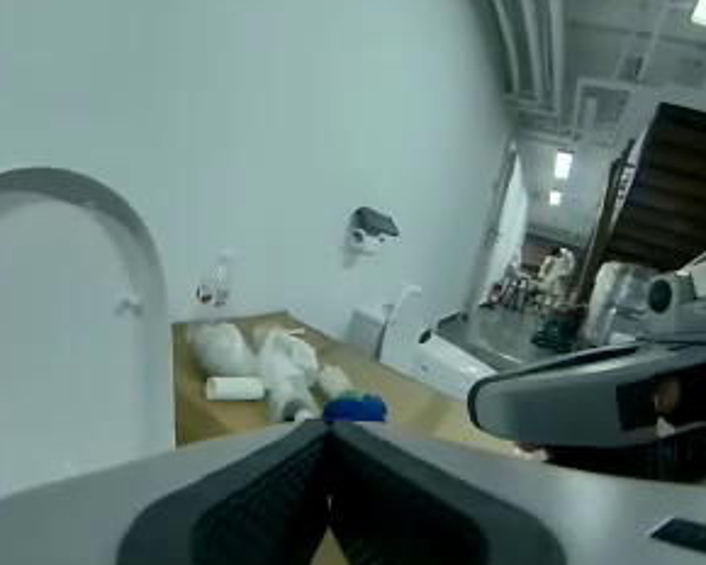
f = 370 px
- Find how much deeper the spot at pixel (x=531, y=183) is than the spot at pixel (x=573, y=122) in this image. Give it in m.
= 0.86
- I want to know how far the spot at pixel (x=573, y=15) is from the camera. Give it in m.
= 2.09
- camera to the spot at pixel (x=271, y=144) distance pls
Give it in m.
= 0.92
